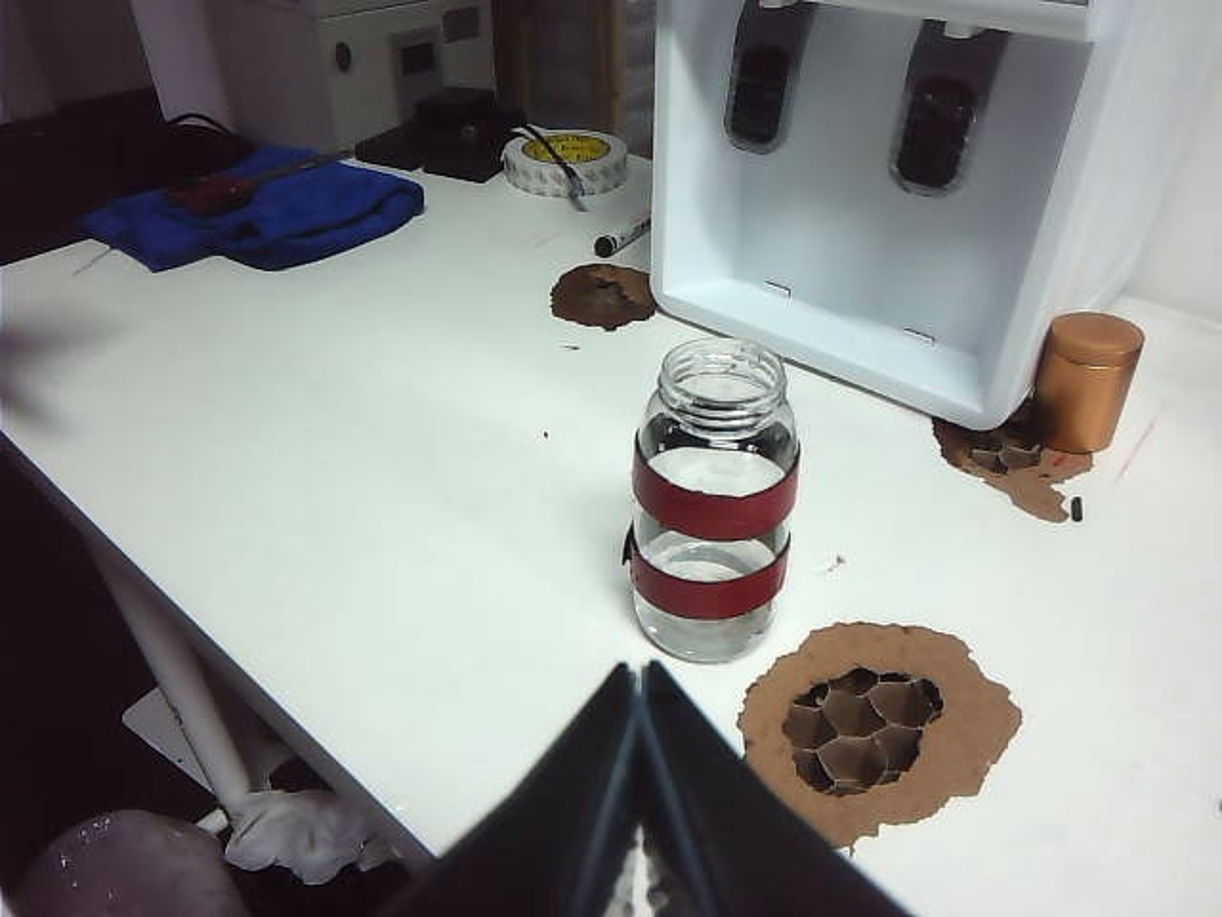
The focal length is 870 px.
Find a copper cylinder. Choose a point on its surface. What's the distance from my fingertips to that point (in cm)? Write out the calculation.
Where the fingertips would meet: at (540, 794), depth ≈ 9.6 cm
Copper cylinder: at (1093, 348), depth ≈ 45.7 cm
Ahead = object depth − fingertip depth = 45.7 − 9.6 = 36.1 cm
Right of the fingertips ≈ 25.6 cm
Down from the fingertips ≈ -9.4 cm
Straight-line distance = √(ahead² + right² + down²) = √(36.1² + 25.6² + (-9.4)²) = 45.2 cm
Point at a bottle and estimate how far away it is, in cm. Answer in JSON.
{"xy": [715, 467], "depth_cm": 30.9}
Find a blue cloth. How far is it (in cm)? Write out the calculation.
Position in the image: (312, 214)
Opposite edges: (111, 245), (422, 198)
Apparent size = √((422 − 111)² + (245 − 198)²) = 315 px
True size ≈ 25.0 cm
Distance = focal length × true size / apparent size = 870 × 25.0 / 315 = 69.0 cm
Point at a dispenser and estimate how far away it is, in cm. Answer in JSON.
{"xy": [898, 182], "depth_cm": 45.2}
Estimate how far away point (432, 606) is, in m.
0.40
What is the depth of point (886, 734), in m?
0.34
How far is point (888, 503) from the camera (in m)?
0.45
